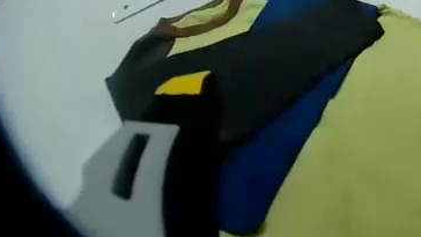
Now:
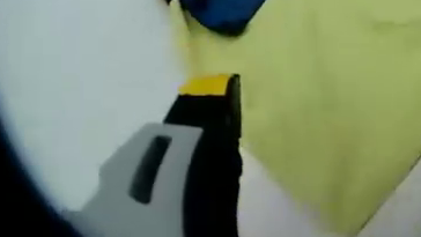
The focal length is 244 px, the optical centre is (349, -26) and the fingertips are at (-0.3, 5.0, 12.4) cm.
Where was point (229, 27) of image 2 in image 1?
[241, 228]
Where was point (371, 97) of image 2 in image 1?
out of view
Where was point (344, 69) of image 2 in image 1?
out of view
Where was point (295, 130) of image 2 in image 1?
out of view
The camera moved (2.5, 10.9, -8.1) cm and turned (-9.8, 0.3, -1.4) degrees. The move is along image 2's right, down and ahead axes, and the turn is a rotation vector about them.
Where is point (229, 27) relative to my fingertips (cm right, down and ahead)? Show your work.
Same point in image 1: (241, 228)
Lens distortion: too large to triangulate
Estimated depth ≈ 18.8 cm
Right of the camera ≈ -10.3 cm
Down from the camera ≈ 4.5 cm
Offset = (right, down, depth) - fingertips = (-10.3, 4.5, 18.8) - (-0.3, 5.0, 12.4) = (-10.0, -0.5, 6.4) cm
Between the fingers? no
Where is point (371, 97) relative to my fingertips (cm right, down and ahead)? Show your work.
Same point in image 1: out of view, so can't triangulate
Estimated depth ≈ 16.1 cm
Right of the camera ≈ 1.6 cm
Down from the camera ≈ 9.0 cm
Offset = (right, down, depth) - fingertips = (1.6, 9.0, 16.1) - (-0.3, 5.0, 12.4) = (1.9, 4.0, 3.7) cm
Between the fingers? no
